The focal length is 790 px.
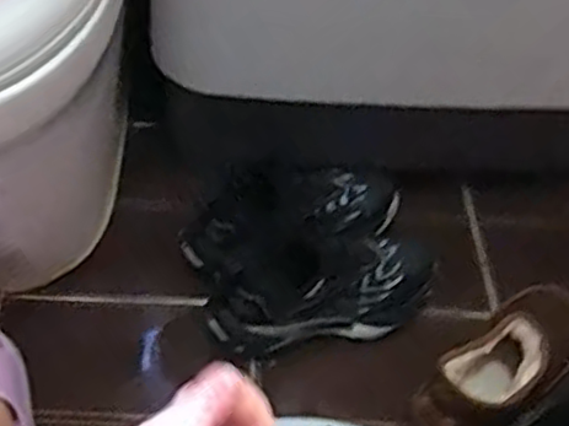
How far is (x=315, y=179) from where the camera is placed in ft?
3.25

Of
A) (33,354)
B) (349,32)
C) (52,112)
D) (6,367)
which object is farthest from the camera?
(33,354)

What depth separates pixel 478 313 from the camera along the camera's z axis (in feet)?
3.30

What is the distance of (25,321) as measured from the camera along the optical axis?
3.515 feet

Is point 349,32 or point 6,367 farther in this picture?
point 349,32

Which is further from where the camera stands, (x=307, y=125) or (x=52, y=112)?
(x=307, y=125)

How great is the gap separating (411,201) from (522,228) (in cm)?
19.2

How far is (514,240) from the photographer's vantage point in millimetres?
1124

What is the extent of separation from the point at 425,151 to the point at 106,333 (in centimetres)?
49.2

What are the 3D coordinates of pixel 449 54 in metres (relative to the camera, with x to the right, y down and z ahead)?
(0.195, -0.188, 0.953)

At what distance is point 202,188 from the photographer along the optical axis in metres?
1.00

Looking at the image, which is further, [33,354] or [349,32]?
[33,354]

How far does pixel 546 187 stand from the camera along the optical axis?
1.07 metres

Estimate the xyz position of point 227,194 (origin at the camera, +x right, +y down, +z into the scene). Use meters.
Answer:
(-0.070, -0.023, 0.983)

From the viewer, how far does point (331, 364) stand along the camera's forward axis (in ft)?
3.23

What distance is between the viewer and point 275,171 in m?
0.97

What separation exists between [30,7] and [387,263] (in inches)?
20.57

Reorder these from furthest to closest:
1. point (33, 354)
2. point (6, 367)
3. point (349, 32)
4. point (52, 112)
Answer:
point (33, 354), point (349, 32), point (6, 367), point (52, 112)

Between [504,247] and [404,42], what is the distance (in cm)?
34.8

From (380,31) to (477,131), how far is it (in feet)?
0.60

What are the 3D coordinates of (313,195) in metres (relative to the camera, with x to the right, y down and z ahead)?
(0.036, -0.021, 0.975)

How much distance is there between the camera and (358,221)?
98.3 centimetres

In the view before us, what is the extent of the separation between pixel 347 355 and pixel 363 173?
0.23 m
